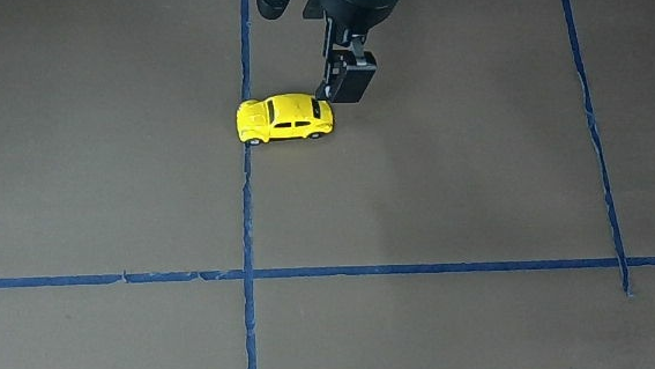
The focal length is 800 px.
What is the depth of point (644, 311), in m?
0.838
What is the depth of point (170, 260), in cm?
83.4
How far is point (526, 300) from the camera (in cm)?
83.8
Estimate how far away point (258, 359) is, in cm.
80.0
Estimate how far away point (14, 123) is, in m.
0.890
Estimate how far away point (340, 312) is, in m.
0.818
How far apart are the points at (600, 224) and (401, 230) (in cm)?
22.2
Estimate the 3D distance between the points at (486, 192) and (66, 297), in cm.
46.4
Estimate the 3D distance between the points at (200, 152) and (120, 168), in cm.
8.9
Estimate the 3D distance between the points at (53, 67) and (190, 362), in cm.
38.2
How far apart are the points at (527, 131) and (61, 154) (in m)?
0.527
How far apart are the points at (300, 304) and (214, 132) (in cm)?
22.0
